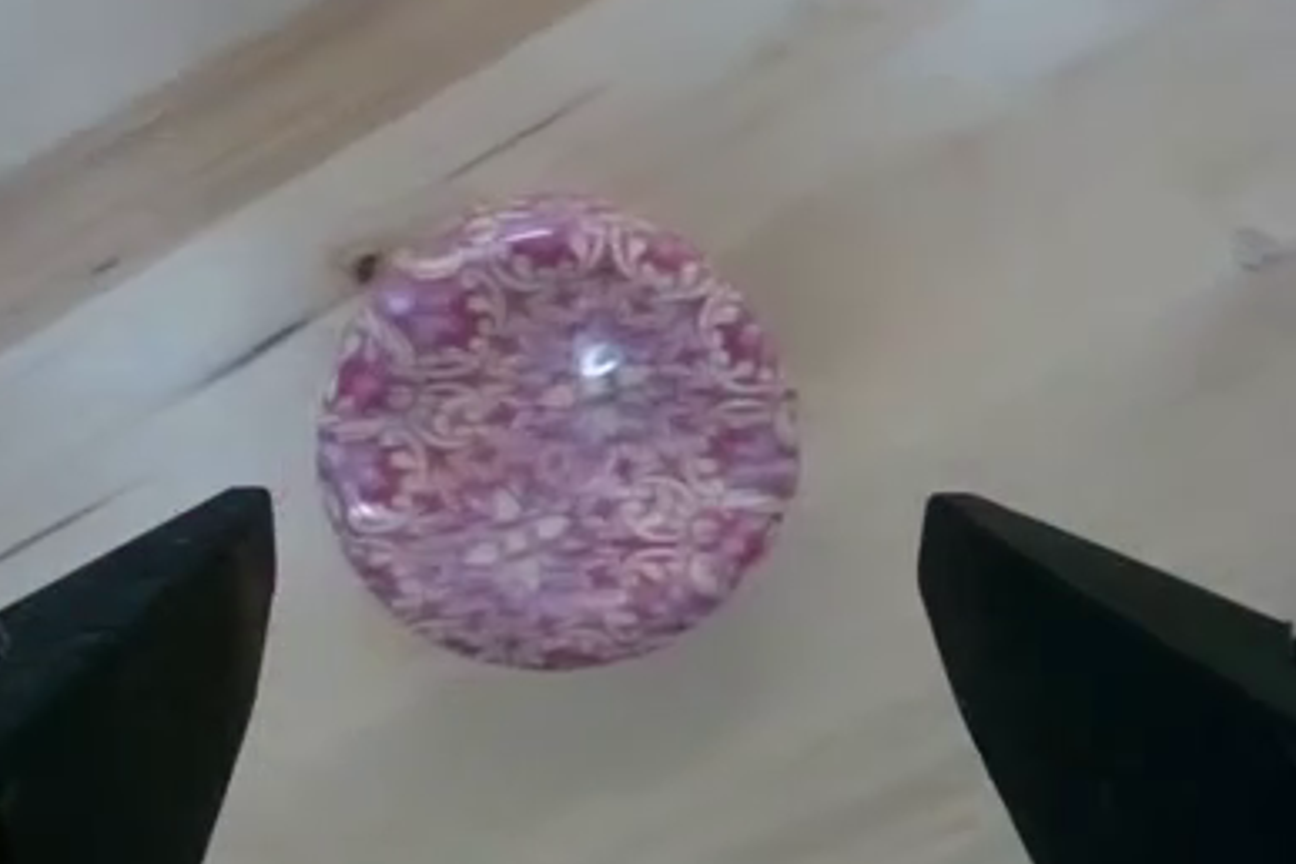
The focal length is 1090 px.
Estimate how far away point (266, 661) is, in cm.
19.5
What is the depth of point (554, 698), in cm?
19.7
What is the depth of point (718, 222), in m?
0.172
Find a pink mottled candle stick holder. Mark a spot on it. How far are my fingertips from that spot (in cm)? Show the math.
Where the fingertips would meet: at (607, 566), depth ≈ 11.0 cm
Pink mottled candle stick holder: at (564, 433), depth ≈ 14.0 cm
Ahead = object depth - fingertip depth = 14.0 - 11.0 = 3.0 cm
Right of the fingertips ≈ -0.3 cm
Down from the fingertips ≈ -1.2 cm
Straight-line distance = √(ahead² + right² + down²) = √(3.0² + (-0.3)² + (-1.2)²) = 3.2 cm
